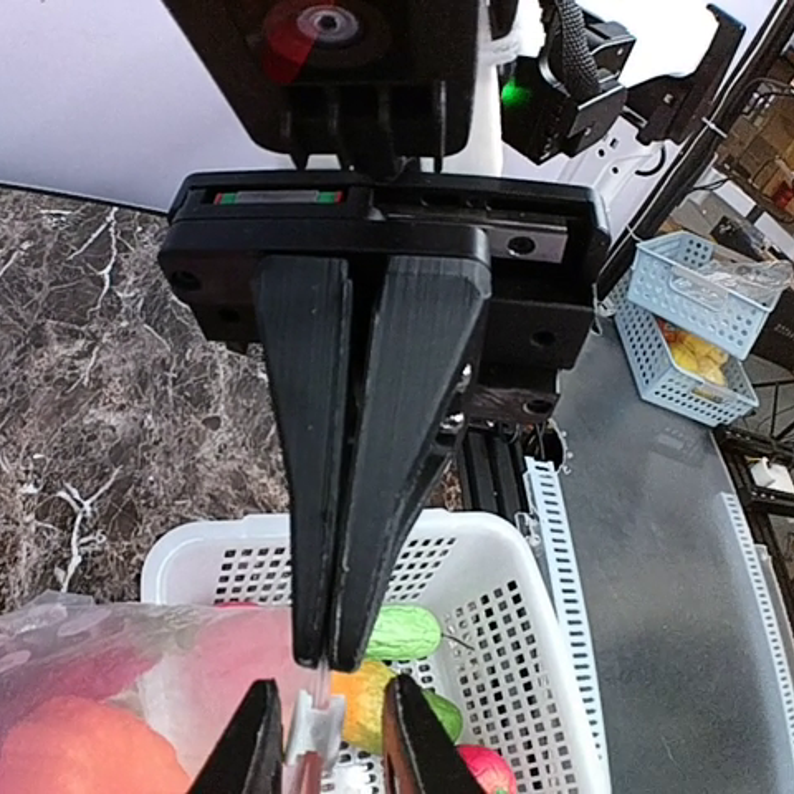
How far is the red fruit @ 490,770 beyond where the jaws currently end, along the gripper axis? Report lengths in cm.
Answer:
Approximately 11 cm
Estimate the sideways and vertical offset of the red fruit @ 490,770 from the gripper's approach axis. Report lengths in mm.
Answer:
Right 106 mm and down 250 mm
